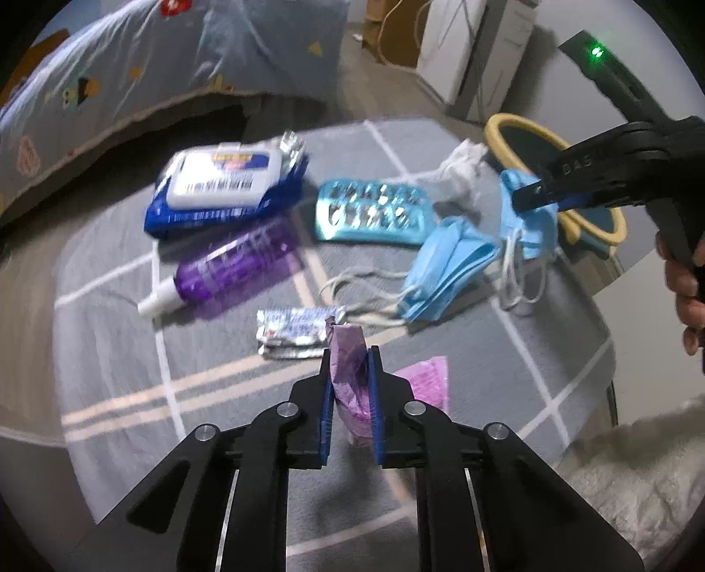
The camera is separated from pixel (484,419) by 15.3 cm.
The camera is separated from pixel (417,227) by 21.1 cm.
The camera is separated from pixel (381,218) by 21.1 cm.
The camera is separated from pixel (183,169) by 18.1 cm.
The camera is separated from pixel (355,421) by 10.4 cm.
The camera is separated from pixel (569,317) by 19.1 cm.
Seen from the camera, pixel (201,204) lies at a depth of 18.0 cm.
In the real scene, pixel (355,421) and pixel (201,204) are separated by 18.6 cm, point to point.
